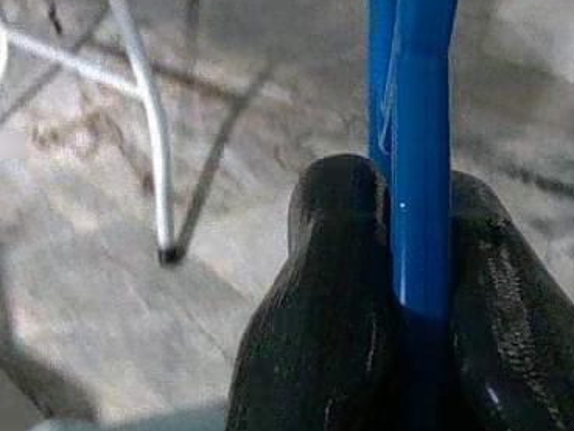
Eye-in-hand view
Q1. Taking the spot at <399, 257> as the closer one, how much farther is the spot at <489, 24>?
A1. around 78.2 centimetres

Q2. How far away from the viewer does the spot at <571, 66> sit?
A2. around 78.1 centimetres

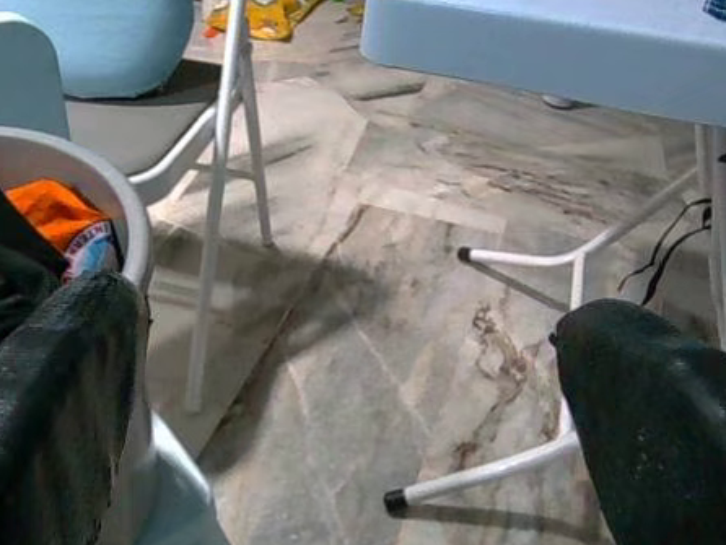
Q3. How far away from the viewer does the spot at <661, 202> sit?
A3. around 104.1 centimetres

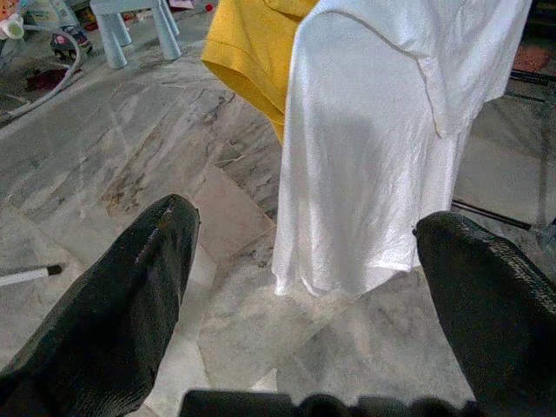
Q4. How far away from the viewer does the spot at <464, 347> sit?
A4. around 8.2 centimetres

